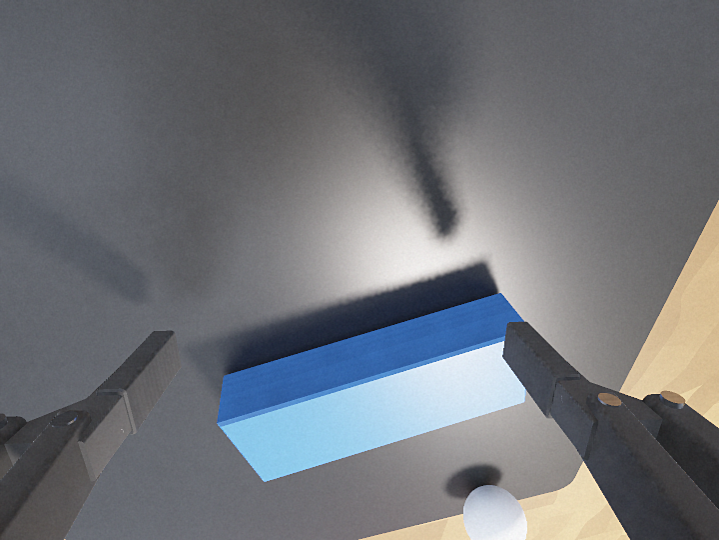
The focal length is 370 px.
**Tell me the along-axis distance from the gripper's tips to the block near (371, 389). I need it in inches. Leave out the unit.**
0.3

**For a straight-on approach to the ball near (493, 515), what lateral and vertical repositioning does the gripper need first in inches? Leave out the unit. Positive means right and down.**
(3.6, 6.2)

**Does the extended centerline of the gripper come within 2 inches of the spot at pixel (624, 310)? Return a boolean.**
false

**what's the in-plane offset to the block near (371, 389) from the tool tip's line
I need it in inches. Leave out the unit. Positive means right and down.**
(0.4, 1.0)

**hand lined up w/ the spot at pixel (410, 310) to within 0.6 inches? Return a boolean.**
false

**Still short of the ball near (493, 515) after the jaws advance 1 inch straight ahead? Return a boolean.**
true

**fingertips to the spot at pixel (410, 310), forward component along the gripper's pointing direction only in inches? Leave out the unit.**
1.2

**Estimate the left/right move needed to align the gripper with the spot at pixel (432, 305). I need it in inches. Leave out the unit. Count right as positive.**
1.5

